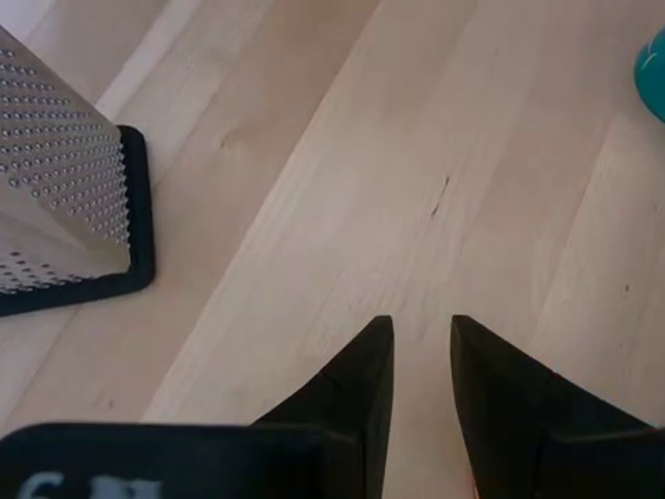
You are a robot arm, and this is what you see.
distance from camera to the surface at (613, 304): 20.4 cm.
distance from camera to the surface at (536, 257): 20.9 cm.
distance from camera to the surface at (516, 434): 6.4 cm.
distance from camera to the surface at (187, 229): 21.2 cm.
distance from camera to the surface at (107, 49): 23.3 cm.
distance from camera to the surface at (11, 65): 14.0 cm.
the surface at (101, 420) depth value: 19.4 cm.
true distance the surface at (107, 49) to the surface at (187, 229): 10.2 cm.
